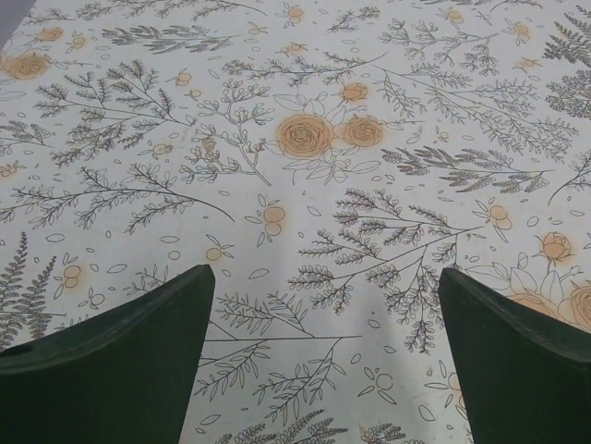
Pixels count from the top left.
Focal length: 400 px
### Compute the norm of the vector from the surface at (428,228) to the surface at (271,192).
(1) 6.8 cm (2) 9.9 cm (3) 14.3 cm (4) 4.7 cm
(2) 9.9 cm

### Who's farther from the camera here, the surface at (364,314) or the surface at (579,141)?
(1) the surface at (364,314) (2) the surface at (579,141)
(2) the surface at (579,141)

### Range to the surface at (301,310)?
(1) 7.5 cm (2) 12.6 cm (3) 36.0 cm (4) 21.3 cm
(4) 21.3 cm

### For my depth test, please say which of the surface at (270,31) and the surface at (271,192) is the farther object.
(1) the surface at (270,31) (2) the surface at (271,192)
(1) the surface at (270,31)

